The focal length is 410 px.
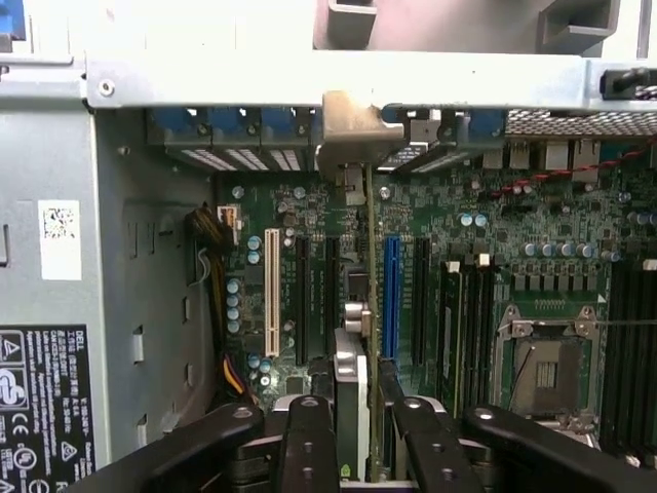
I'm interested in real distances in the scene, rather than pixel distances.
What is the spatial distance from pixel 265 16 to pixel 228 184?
12.1 cm

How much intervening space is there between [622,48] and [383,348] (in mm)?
279

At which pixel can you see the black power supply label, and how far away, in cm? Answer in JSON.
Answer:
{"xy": [41, 410], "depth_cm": 13.7}

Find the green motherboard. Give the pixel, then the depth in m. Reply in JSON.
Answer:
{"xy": [513, 221], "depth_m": 0.281}

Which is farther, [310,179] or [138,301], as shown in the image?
[310,179]

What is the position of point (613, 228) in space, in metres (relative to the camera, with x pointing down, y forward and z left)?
(-0.016, 0.284, -0.203)

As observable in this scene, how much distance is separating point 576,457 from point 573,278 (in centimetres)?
23.0

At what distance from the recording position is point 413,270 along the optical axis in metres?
0.280

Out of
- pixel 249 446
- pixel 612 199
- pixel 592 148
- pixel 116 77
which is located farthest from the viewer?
pixel 612 199

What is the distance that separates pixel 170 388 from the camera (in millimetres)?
200

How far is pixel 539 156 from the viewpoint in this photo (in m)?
0.259

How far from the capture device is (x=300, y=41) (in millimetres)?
283

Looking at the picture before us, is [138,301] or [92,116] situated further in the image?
[138,301]

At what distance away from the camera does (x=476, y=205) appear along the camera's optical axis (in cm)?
27.9

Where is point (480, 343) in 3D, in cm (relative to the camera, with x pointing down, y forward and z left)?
(6.5, 28.5, -10.9)

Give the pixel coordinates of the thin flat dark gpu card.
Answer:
(371, 308)

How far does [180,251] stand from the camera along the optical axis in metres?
0.215

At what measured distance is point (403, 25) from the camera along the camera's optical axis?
283mm

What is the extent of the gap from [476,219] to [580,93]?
149 millimetres

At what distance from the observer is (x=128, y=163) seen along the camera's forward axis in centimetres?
15.2
